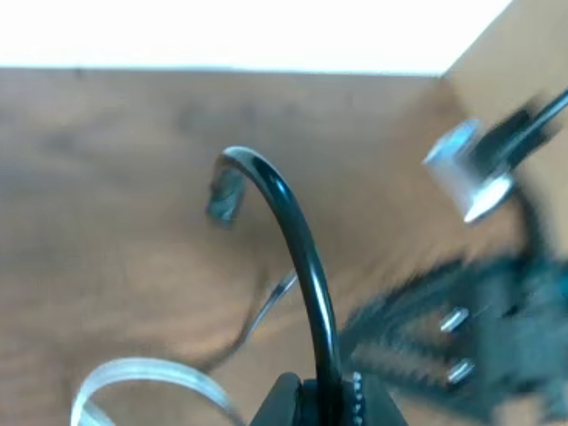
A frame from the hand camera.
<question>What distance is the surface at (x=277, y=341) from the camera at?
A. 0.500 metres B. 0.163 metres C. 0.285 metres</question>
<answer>A</answer>
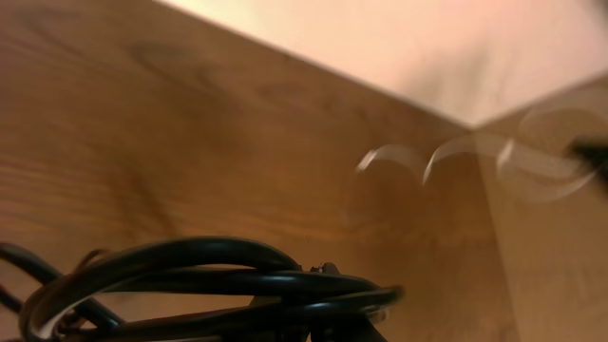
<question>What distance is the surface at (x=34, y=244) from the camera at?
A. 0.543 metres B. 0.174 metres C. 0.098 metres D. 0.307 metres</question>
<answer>D</answer>
